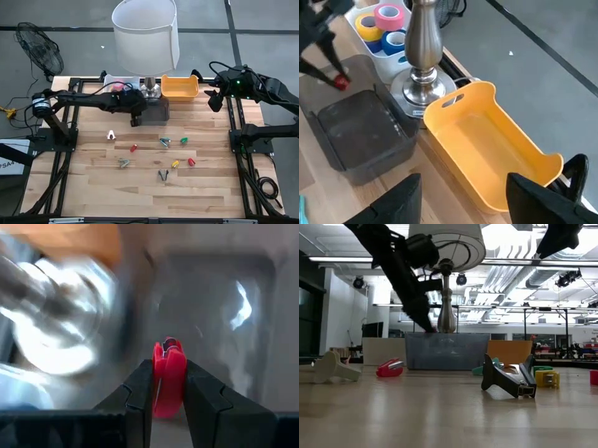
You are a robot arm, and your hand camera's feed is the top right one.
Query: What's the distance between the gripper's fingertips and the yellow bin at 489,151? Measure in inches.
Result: Approximately 13.8in
